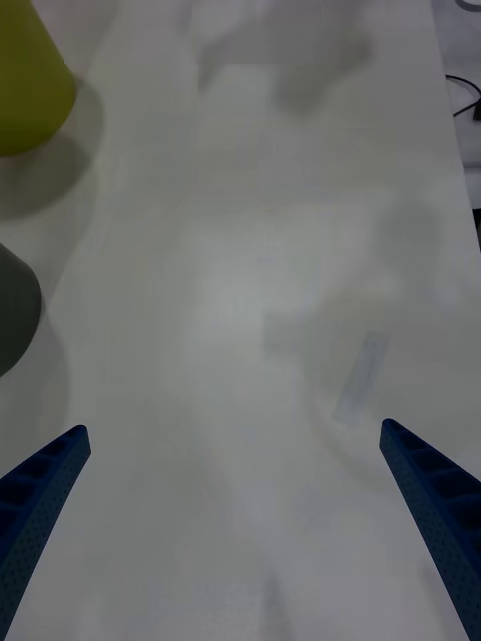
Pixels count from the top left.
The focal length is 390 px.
Q: Work out how far the spot at pixel (340, 233) is from the spot at pixel (314, 415). Report lengths in cm. Roughly is fine. Tell me briefly.
A: Around 17 centimetres, point to point.
Q: Guess how far the spot at pixel (340, 233) is from the lens. Report lengths in cm. Roughly is fine. Tell me briefly.
A: Depth: 37 centimetres.
Q: How far does the camera sit from the spot at pixel (314, 415) (cm)? Roughly is fine. Tell me briefly.
A: Around 33 centimetres.
Q: The spot at pixel (288, 270) from the spot at pixel (317, 91), distance (cm)? Roughly is fine. Tell me briefly.
A: Around 22 centimetres.
Q: What's the z-distance of the spot at pixel (126, 314) from the camera (cm)? Roughly is fine. Tell me briefly.
A: 40 centimetres or so.
